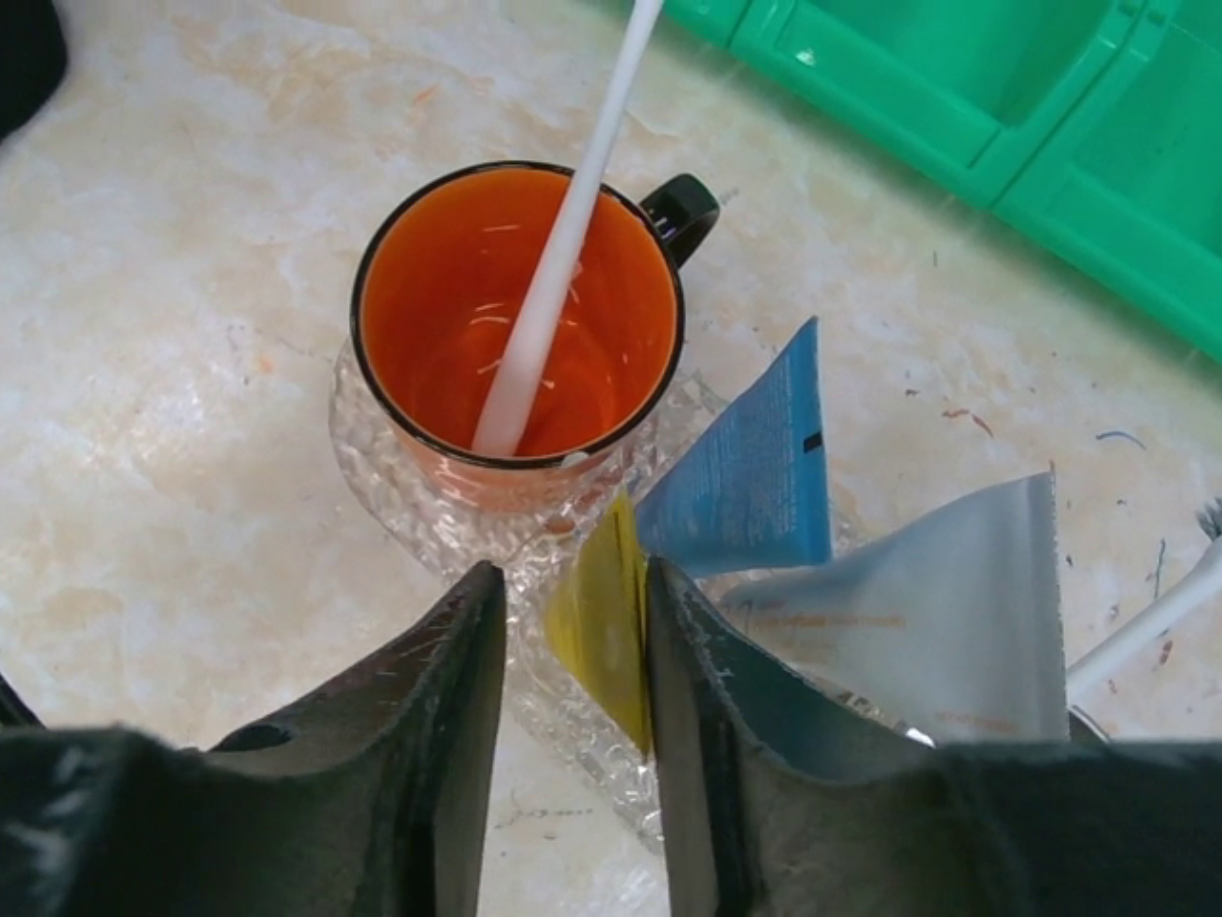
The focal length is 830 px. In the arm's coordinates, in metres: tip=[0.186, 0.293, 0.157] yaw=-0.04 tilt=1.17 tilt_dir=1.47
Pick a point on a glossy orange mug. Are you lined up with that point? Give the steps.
Glossy orange mug: pixel (453, 249)
Going straight down, the gripper lands at: (528, 642)
Offset right in the image ≈ -0.029 m
Offset up in the image ≈ 0.107 m
Image right, in the arm's axes = (cos(yaw), sin(yaw)) = (cos(-0.04), sin(-0.04)) = (0.999, -0.040)
Image up, in the arm's axes = (-sin(yaw), cos(yaw)) = (0.040, 0.999)
Move = offset right × image right + offset up × image up = -0.029 × (0.999, -0.040) + 0.107 × (0.040, 0.999) = (-0.025, 0.108) m
Target = tip + move = (0.186, 0.293) + (-0.025, 0.108) = (0.161, 0.401) m
Distance to move = √((-0.025)² + 0.108²) = 0.111 m
Lined up (within 0.02 m)? 0.111 ≥ 0.02, so no
